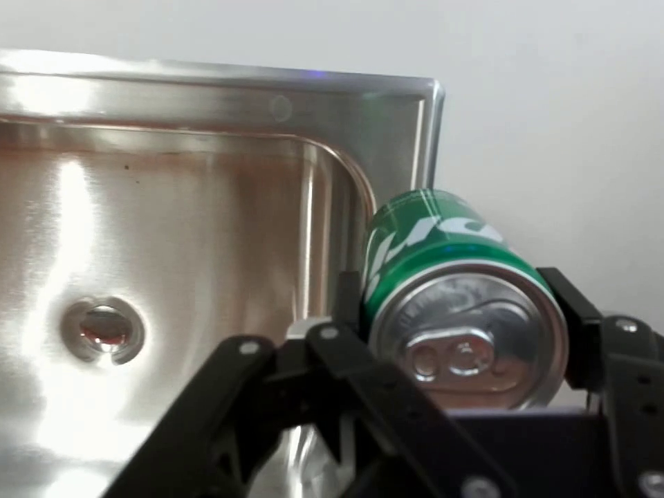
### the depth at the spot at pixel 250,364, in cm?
11.3 cm

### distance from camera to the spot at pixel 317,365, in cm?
11.6 cm

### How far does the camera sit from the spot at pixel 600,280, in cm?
30.6 cm

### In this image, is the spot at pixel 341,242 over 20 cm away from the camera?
yes

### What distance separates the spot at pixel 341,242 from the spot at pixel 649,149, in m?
0.202 m

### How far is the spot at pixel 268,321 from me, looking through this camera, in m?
0.414 m

